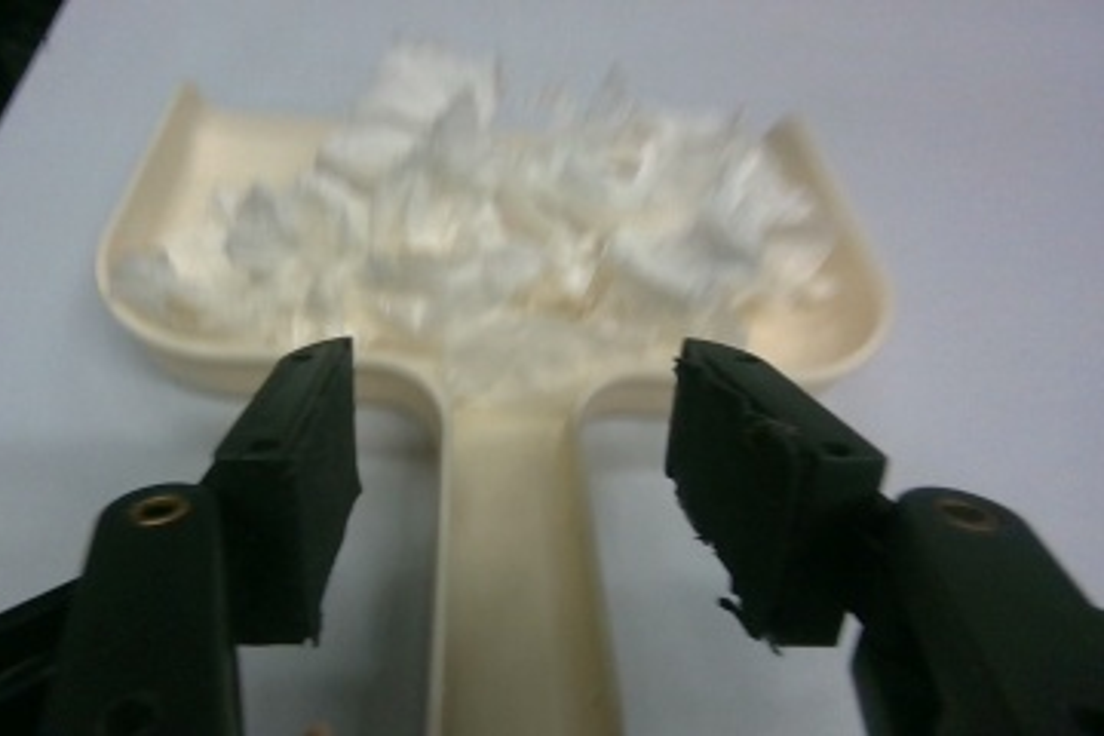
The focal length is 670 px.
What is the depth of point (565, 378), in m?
0.145
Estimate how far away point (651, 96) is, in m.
0.226
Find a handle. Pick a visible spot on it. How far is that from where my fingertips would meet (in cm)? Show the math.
Where the fingertips would meet: at (510, 412), depth ~ 11.4 cm
Handle: at (522, 660), depth ~ 11.5 cm
Ahead = object depth - fingertip depth = 11.5 - 11.4 = 0.1 cm
Right of the fingertips ~ 0.2 cm
Down from the fingertips ~ 4.3 cm
Straight-line distance = sqrt(ahead**2 + right**2 + down**2) = sqrt(0.1**2 + 0.2**2 + 4.3**2) = 4.3 cm
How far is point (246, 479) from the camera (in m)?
0.071
